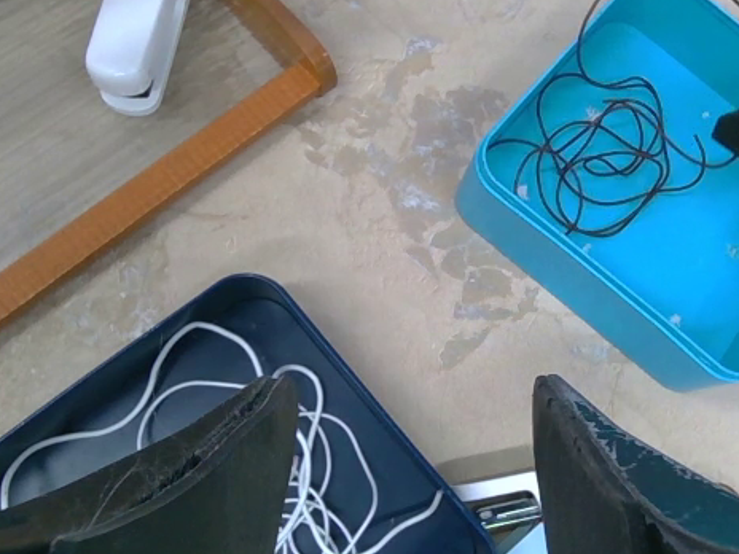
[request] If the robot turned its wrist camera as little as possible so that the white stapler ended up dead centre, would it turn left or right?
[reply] left
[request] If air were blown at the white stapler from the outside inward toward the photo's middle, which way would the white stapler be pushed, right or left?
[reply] right
